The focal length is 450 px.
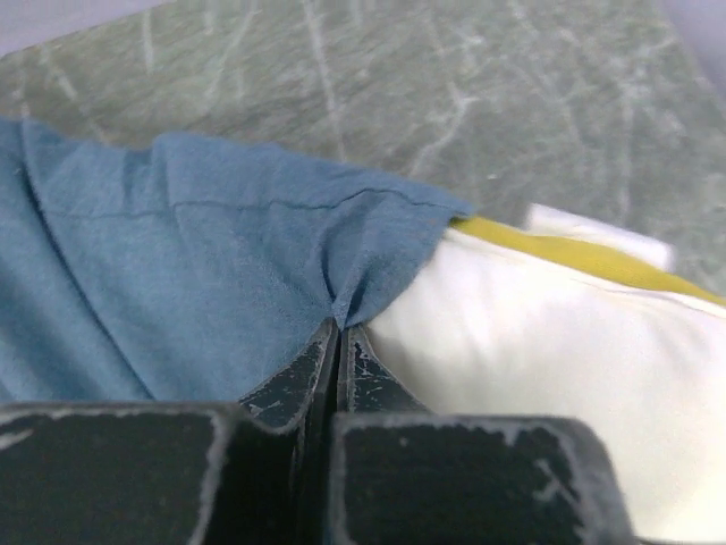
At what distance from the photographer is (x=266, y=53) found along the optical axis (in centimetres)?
39.5

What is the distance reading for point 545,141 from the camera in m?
0.414

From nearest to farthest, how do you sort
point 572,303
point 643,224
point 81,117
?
point 572,303 < point 81,117 < point 643,224

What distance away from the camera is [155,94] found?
1.230 feet

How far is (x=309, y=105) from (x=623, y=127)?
0.304 metres

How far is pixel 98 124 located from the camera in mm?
364

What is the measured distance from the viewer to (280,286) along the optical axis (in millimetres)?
184

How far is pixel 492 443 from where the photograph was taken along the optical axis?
1.33 inches

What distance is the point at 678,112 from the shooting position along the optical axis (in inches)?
17.34

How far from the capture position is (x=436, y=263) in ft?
0.480

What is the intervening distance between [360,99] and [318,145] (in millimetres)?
60

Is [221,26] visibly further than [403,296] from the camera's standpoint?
Yes

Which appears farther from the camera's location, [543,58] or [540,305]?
[543,58]

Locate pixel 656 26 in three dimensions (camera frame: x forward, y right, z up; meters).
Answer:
(0.458, 0.307, 0.259)

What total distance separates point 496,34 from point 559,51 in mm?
67

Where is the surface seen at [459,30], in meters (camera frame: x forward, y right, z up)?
(0.426, 0.095, 0.237)

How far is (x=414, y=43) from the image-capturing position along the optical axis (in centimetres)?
41.7

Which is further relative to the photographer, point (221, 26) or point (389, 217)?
point (221, 26)

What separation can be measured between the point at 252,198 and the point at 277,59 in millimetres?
261

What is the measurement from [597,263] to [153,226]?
0.608ft

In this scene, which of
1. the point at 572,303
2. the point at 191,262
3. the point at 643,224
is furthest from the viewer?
the point at 643,224

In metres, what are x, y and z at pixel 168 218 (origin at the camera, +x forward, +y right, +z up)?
(0.204, -0.089, 0.026)

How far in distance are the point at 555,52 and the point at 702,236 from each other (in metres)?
0.226
